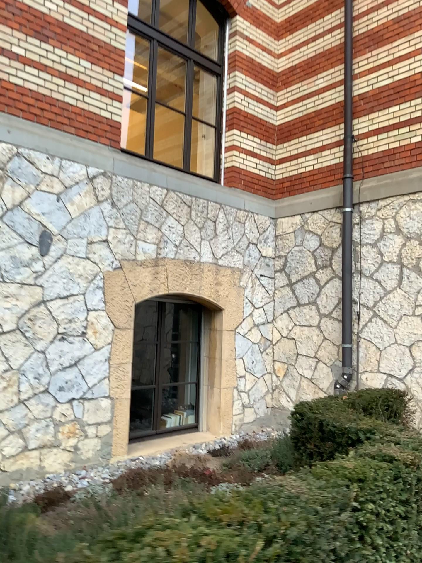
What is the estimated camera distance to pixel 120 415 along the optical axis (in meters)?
4.61

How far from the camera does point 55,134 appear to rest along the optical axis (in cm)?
436

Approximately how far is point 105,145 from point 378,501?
4.04m

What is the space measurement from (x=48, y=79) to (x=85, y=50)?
602mm

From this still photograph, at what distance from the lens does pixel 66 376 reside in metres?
4.25

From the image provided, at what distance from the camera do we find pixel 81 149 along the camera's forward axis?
4520 millimetres

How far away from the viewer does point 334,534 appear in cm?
165

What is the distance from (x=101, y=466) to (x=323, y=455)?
88.3 inches

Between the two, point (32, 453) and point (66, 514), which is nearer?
point (66, 514)

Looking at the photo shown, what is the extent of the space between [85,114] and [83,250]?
4.53 ft

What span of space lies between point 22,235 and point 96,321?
1.06 meters

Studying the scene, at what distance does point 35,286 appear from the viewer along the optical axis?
409cm

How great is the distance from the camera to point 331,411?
309cm

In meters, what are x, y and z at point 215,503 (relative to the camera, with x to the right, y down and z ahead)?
(0.02, 0.73, 1.49)

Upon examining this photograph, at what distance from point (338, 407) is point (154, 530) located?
87.0 inches

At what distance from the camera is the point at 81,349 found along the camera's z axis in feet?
14.4

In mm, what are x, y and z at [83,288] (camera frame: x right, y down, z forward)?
(-1200, 121, 4414)

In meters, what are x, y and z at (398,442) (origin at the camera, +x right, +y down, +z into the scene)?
(0.95, 0.85, 2.36)

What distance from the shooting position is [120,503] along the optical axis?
272 cm
